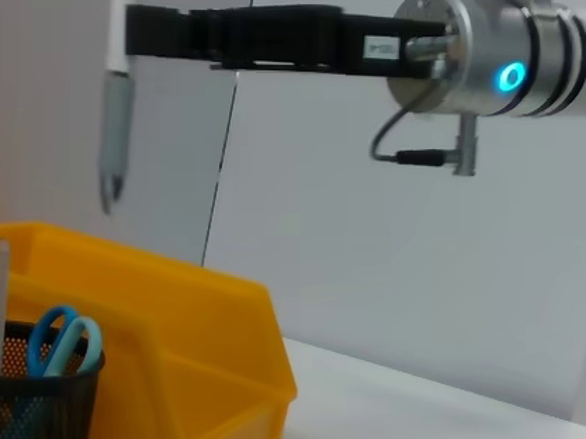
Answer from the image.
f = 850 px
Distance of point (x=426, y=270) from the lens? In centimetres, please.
Close to 86 centimetres.

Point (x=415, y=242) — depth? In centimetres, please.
Estimated at 86 centimetres.

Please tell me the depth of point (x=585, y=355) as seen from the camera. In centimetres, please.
About 82 centimetres from the camera.

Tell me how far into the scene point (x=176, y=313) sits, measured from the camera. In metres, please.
Point (x=176, y=313) sits about 0.55 metres away.

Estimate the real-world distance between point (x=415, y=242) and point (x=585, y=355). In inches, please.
Straight line: 8 inches.

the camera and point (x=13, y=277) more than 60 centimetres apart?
no

